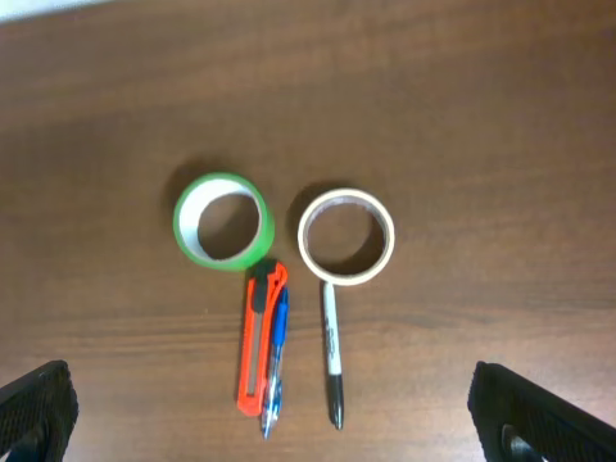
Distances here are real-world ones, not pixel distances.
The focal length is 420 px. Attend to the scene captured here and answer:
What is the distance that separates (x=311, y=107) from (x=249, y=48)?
0.332 feet

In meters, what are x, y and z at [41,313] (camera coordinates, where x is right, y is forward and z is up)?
(-0.290, 0.431, -0.090)

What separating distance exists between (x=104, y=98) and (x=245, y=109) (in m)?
0.170

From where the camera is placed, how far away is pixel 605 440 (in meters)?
0.064

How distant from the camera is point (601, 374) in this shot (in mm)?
391

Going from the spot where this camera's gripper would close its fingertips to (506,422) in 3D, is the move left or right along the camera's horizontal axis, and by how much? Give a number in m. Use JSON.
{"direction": "right", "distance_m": 0.047}

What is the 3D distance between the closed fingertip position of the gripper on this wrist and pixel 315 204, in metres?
0.316

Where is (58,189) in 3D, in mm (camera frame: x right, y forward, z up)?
(-284, 451, 47)

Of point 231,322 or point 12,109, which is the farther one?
point 12,109

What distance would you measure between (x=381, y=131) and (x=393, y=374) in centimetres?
24.1

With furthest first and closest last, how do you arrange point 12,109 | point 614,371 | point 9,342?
point 12,109 → point 9,342 → point 614,371

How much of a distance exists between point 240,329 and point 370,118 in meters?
0.254

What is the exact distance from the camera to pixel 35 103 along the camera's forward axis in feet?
1.541

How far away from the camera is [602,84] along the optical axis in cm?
43.0

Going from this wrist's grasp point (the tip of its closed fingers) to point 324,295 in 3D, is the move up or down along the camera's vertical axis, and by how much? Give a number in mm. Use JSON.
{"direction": "down", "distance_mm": 29}

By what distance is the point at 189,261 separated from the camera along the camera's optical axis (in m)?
0.429

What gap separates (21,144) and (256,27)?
30.7 cm

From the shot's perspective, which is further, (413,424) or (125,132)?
(125,132)

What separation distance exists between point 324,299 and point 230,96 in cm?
24.2

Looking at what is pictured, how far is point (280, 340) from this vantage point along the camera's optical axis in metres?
0.403

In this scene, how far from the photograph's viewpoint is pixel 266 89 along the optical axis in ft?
1.485

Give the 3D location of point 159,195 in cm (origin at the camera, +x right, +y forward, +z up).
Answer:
(-16.1, 44.2, 3.8)

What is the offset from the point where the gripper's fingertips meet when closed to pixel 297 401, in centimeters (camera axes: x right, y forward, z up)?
(-0.3, 30.8, -13.0)

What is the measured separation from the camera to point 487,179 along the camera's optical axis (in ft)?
1.389

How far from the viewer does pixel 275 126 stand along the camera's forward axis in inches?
17.54

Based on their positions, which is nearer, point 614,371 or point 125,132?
point 614,371

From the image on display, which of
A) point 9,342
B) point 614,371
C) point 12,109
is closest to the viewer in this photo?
point 614,371
